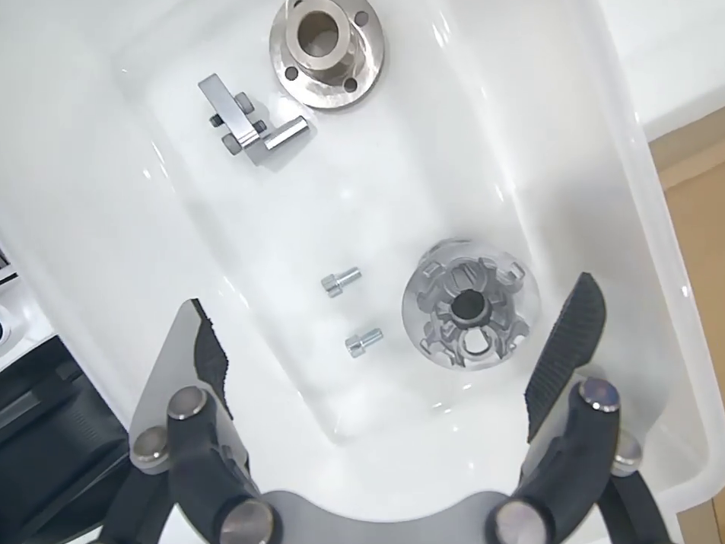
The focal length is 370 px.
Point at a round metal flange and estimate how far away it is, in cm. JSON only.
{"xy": [325, 32], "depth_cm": 17.2}
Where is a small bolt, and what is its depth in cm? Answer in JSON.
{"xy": [356, 345], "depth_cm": 22.4}
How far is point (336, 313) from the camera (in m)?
0.220
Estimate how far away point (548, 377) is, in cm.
9.1
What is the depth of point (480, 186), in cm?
19.9
